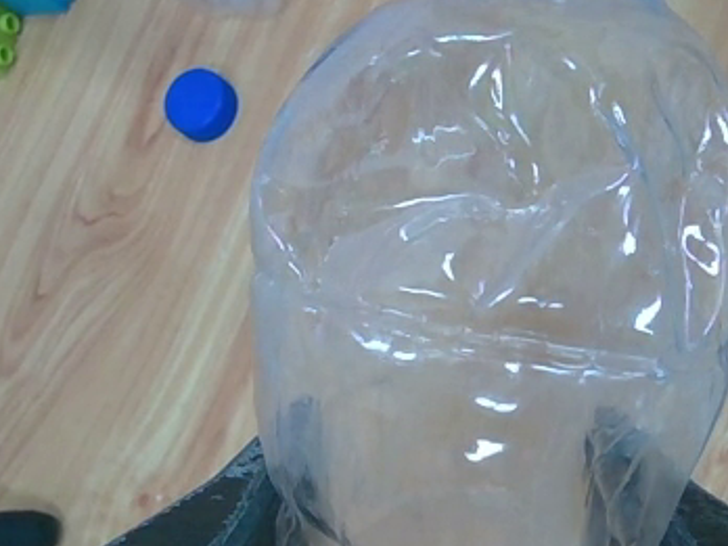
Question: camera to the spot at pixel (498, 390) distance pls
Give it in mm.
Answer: About 84 millimetres.

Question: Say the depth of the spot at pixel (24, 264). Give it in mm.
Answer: About 435 millimetres.

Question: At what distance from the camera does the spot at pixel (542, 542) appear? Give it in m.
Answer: About 0.085 metres.

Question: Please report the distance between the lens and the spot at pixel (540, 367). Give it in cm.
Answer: About 8.4 centimetres.

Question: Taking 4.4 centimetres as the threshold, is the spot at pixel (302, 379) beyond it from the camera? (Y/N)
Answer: Y.

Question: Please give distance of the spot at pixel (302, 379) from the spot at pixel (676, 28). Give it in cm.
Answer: About 5.4 centimetres.

